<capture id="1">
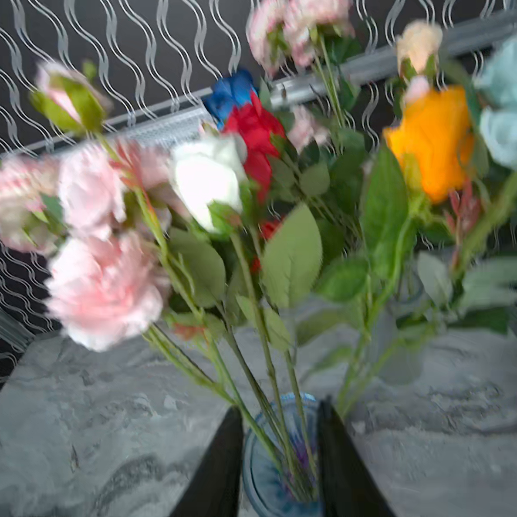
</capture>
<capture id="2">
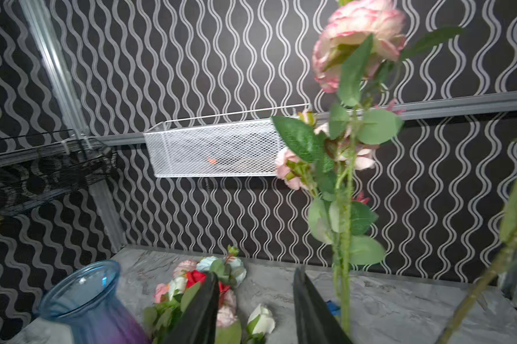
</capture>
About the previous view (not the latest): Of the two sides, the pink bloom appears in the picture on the left.
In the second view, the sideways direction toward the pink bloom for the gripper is right.
